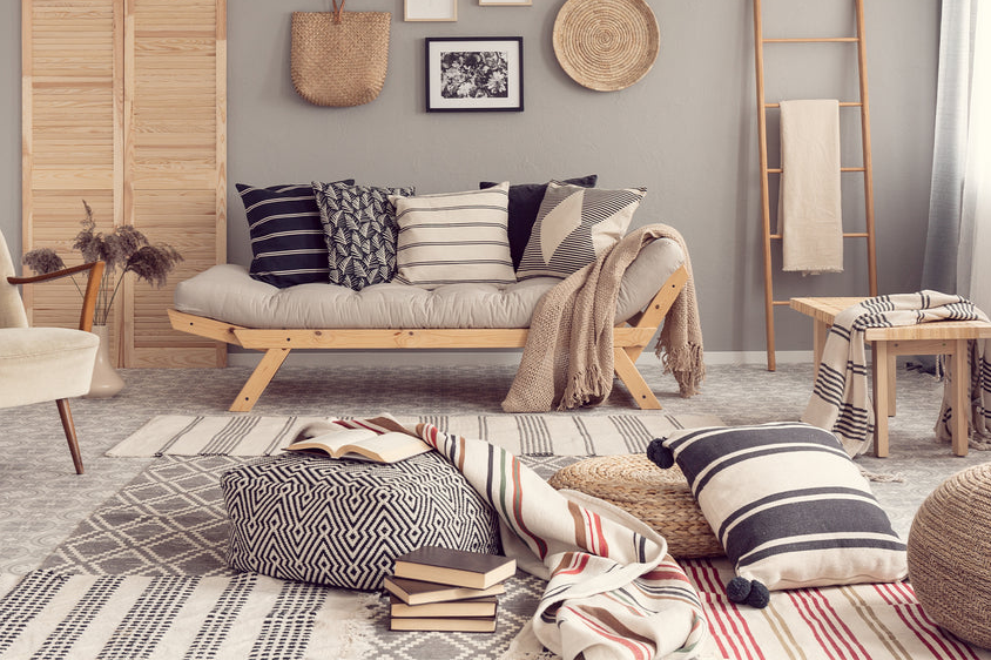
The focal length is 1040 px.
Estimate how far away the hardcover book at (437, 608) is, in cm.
194.8
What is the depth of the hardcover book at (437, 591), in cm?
195.0
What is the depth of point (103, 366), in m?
4.36
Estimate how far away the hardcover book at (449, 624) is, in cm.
193.8
